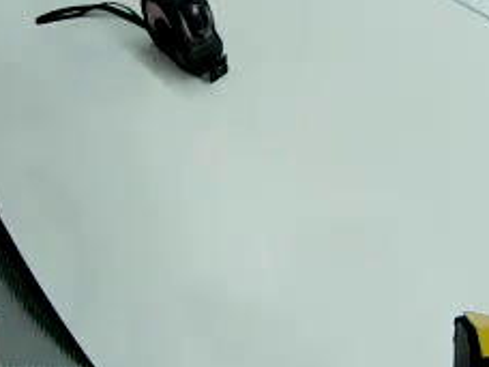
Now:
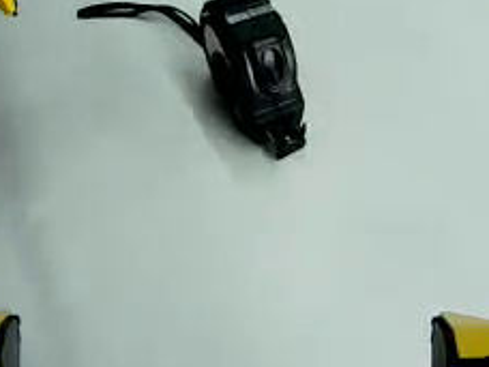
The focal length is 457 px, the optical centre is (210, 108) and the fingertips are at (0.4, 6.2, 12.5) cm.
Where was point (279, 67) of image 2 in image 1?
[204, 19]
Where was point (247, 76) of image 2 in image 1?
[183, 27]
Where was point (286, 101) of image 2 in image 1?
[210, 42]
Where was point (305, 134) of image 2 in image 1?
[227, 62]
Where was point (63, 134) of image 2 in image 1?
[50, 99]
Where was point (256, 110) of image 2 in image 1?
[191, 50]
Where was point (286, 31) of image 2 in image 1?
out of view
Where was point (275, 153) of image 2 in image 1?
[208, 79]
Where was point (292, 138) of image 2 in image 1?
[219, 66]
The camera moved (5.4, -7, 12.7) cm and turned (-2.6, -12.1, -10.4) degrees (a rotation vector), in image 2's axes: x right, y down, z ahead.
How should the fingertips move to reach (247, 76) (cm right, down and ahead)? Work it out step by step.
Same point in image 1: (183, 27)
Lens distortion: small
Corrected for the turn = (183, 27) rotated by (2.6, 12.1, 10.4) degrees = (297, 9)
Disparity in y = 9 - 76 = -67 px
Pixels from centre = 9 - 108 = -99 px
Depth = (focal length · move down - pixels from centre · move ahead) / disparity = (457 · (-7) - (-99) · 12.7) / (-67) = (-3199 - (-1257.3)) / (-67) = -1941.7 / (-67) = 29.0 cm
Right of the camera = (x - centre x) · depth / focal length = (247 - 210) · 29.0 / 457 = 2.3 cm
Down from the camera = (y - centre y) · depth / focal length = (76 - 108) · 29.0 / 457 = -2.0 cm
From the fingertips = (right, down, depth) - fingertips = (2.3, -2.0, 29.0) - (0.4, 6.2, 12.5) = (1.9, -8.2, 16.5) cm
Would the fingertips close on that exact spot? no
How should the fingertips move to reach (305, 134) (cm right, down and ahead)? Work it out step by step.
Same point in image 1: (227, 62)
Lens distortion: small
Corrected for the turn = (227, 62) rotated by (2.6, 12.1, 10.4) degrees = (336, 52)
Disparity in y = 52 - 134 = -82 px
Pixels from centre = 52 - 108 = -56 px
Depth = (focal length · move down - pixels from centre · move ahead) / disparity = (457 · (-7) - (-56) · 12.7) / (-82) = (-3199 - (-711.2)) / (-82) = -2487.8 / (-82) = 30.3 cm
Right of the camera ≈ 6.5 cm
Down from the camera ≈ 1.8 cm
From the fingertips = (right, down, depth) - fingertips = (6.5, 1.8, 30.3) - (0.4, 6.2, 12.5) = (6.1, -4.4, 17.8) cm
Would the fingertips close on that exact spot? no
